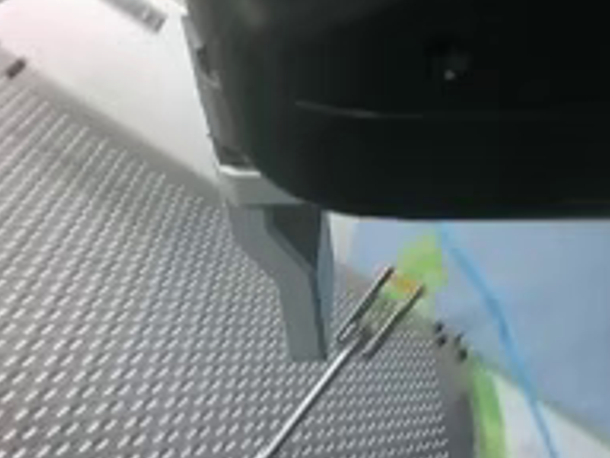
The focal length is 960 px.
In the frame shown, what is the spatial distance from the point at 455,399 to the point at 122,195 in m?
0.37

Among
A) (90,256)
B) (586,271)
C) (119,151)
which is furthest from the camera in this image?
(586,271)

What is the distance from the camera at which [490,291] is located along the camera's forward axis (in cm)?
130.0

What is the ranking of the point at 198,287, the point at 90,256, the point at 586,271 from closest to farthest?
the point at 90,256, the point at 198,287, the point at 586,271

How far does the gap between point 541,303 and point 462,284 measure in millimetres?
120

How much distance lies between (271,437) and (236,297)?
0.17 metres

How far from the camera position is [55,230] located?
759 mm

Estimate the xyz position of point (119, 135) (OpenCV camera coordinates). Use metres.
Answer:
(-0.177, -0.089, 0.972)

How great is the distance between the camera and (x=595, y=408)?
121.6cm

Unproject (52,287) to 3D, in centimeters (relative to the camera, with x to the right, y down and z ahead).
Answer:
(-17.3, 4.2, 69.5)

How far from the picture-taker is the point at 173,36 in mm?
1422

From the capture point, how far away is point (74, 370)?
63.2cm

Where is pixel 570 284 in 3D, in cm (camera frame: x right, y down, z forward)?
(37.9, 7.8, 135.1)

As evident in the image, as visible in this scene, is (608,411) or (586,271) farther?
(586,271)

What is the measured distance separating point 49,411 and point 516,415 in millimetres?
559

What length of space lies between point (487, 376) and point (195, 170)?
0.38 m

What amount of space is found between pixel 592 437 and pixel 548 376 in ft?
0.51

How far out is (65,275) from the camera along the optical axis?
2.350 ft

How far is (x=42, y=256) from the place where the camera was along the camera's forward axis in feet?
2.37

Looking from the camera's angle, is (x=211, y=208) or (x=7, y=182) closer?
(x=7, y=182)

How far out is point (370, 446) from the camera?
2.505 feet

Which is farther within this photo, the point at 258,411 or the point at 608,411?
the point at 608,411

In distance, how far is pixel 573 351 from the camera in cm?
127.2
